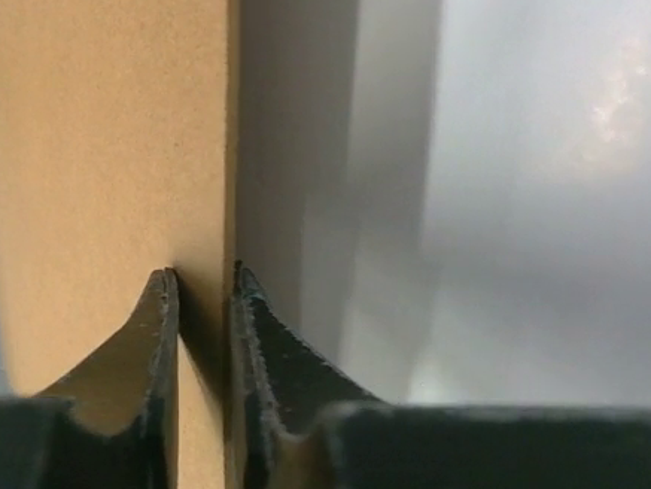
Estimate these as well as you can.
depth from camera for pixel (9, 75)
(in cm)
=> 24.4
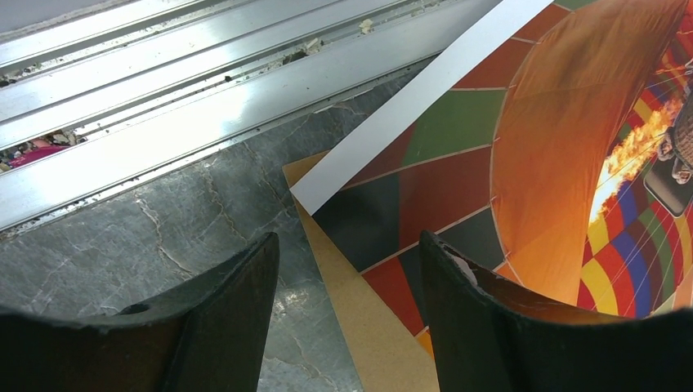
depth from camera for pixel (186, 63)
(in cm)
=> 15.7
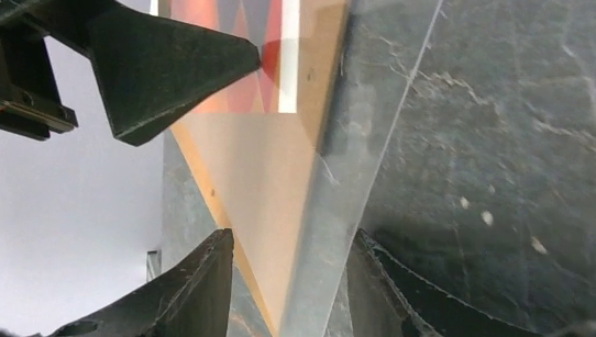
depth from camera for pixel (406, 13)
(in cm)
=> 12.8
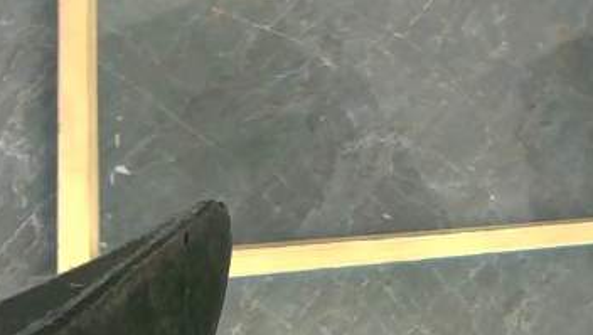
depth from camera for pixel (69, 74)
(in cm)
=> 42.1
